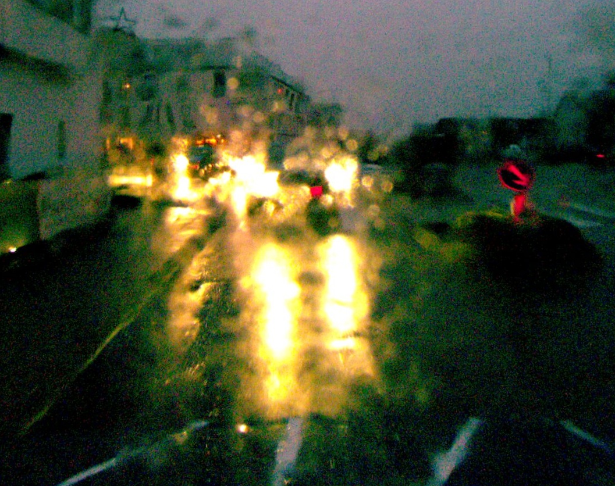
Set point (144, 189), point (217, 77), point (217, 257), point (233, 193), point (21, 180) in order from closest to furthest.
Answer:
point (217, 257) → point (21, 180) → point (144, 189) → point (233, 193) → point (217, 77)

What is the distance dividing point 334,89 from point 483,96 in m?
54.5

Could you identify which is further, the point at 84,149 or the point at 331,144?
the point at 331,144

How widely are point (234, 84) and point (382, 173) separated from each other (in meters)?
29.6

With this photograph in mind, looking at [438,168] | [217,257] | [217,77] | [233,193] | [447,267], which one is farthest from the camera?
[217,77]

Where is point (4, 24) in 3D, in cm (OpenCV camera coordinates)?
(-590, -421, 961)

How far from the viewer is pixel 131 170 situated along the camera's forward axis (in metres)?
15.9

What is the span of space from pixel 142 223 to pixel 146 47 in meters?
46.9

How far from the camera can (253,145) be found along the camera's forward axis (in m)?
52.4

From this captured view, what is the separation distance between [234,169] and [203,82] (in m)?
33.4

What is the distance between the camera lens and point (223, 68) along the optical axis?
164 feet

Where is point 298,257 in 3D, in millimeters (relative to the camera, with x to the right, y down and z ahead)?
(-143, 191, 8420)

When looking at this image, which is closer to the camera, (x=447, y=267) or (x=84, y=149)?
(x=447, y=267)

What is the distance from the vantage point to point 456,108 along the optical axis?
7171 millimetres

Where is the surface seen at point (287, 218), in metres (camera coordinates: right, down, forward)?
(-0.45, -0.57, 11.57)

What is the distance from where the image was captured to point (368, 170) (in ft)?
85.0

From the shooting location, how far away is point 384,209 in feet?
44.6

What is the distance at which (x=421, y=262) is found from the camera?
25.9 feet

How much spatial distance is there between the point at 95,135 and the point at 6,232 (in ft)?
32.3

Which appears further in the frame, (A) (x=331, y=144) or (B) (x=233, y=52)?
(B) (x=233, y=52)

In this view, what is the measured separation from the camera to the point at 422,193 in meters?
14.1

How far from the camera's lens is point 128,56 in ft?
180

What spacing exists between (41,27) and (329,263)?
8.72m
